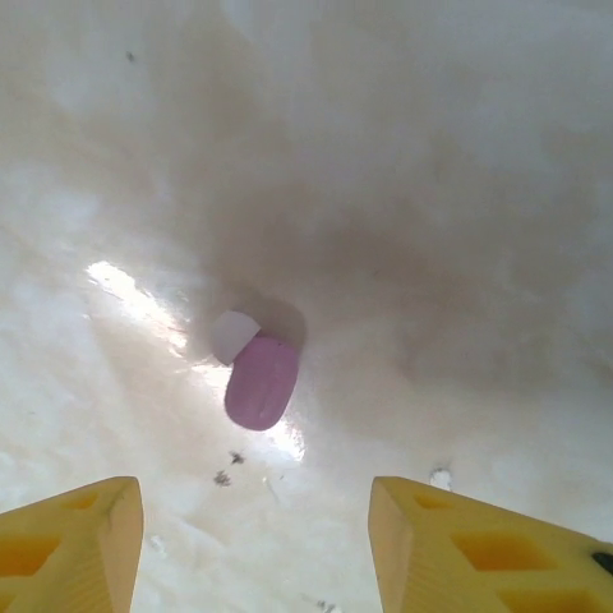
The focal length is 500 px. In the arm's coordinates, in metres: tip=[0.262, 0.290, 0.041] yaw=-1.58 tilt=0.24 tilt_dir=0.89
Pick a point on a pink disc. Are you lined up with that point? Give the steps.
Pink disc: at (266, 367)
Where the gripper would land: (275, 431)
Offset right in the picture ≈ -0.001 m
Offset up in the picture ≈ 0.017 m
Picture right, in the arm's axes = (cos(yaw), sin(yaw)) = (cos(-1.58), sin(-1.58)) = (-0.009, -1.000)
Picture up, in the arm's axes = (-sin(yaw), cos(yaw)) = (1.000, -0.009)
Move = offset right × picture right + offset up × picture up = -0.001 × (-0.009, -1.000) + 0.017 × (1.000, -0.009) = (0.017, 0.001) m
Goal = tip + move = (0.262, 0.290) + (0.017, 0.001) = (0.279, 0.291) m
Length of the move = √(0.017² + 0.001²) = 0.017 m
Lined up (within 0.02 m)? 0.017 < 0.02, so yes
